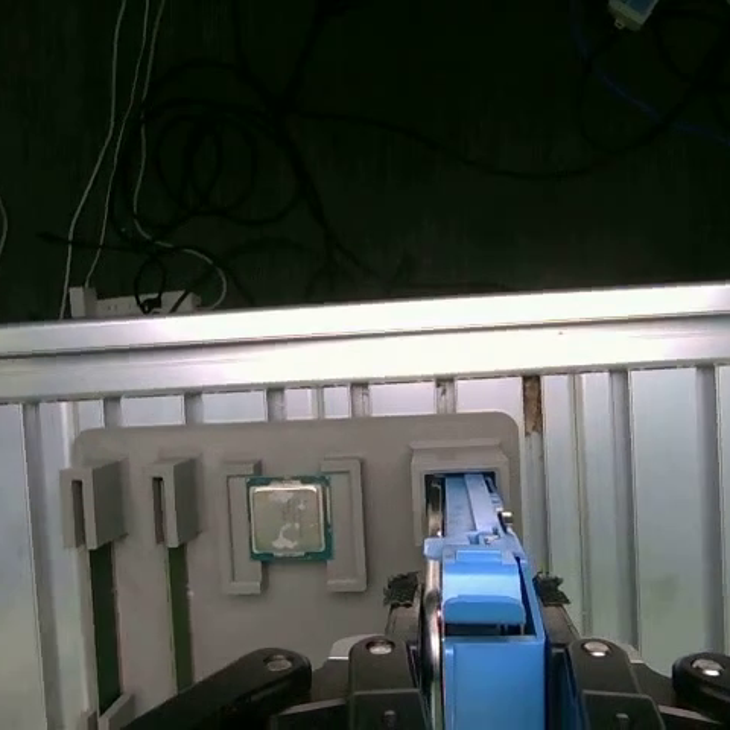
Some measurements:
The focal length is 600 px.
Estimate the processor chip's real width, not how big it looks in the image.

35 mm

